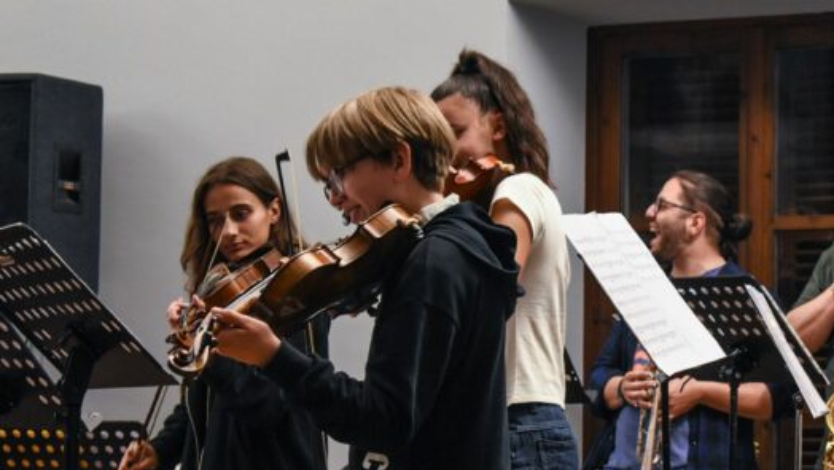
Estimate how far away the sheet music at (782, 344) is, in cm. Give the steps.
Opposite edges: (759, 286), (827, 413)
Real span ~ 32.2 cm
Span in the image = sqrt((827 - 759)**2 + (413 - 286)**2) = 144 px
Focal length ~ 2720 px
Distance = focal length * real span / span in the image = 2720 * 32.2 / 144 = 608.2 cm
